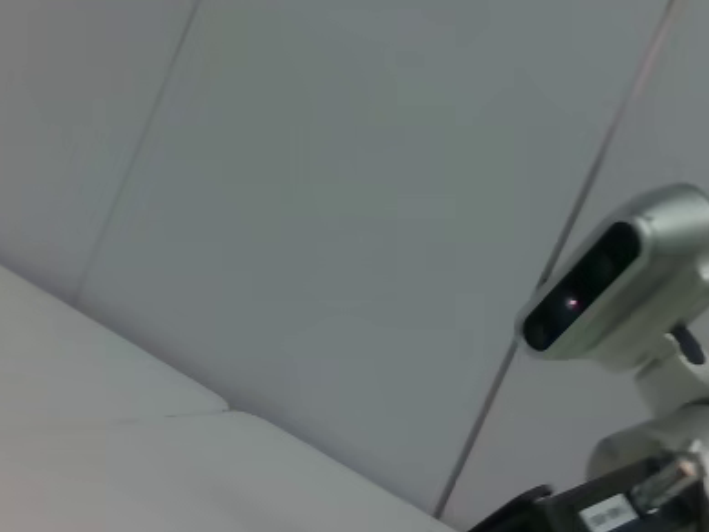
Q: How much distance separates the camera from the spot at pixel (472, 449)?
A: Looks like 87.2 cm.
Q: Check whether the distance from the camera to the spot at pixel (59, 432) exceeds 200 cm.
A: no
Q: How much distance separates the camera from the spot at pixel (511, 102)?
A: About 87.6 cm from the camera.
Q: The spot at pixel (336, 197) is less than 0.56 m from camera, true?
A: no
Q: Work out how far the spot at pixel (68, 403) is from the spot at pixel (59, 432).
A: Roughly 6.2 cm.
